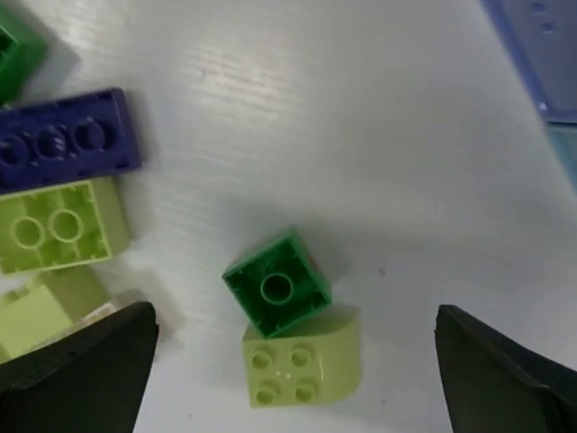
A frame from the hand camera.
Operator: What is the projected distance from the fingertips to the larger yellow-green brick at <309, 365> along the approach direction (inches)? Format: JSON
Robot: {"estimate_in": 0.7}
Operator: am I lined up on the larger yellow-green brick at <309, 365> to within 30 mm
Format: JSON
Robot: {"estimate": false}
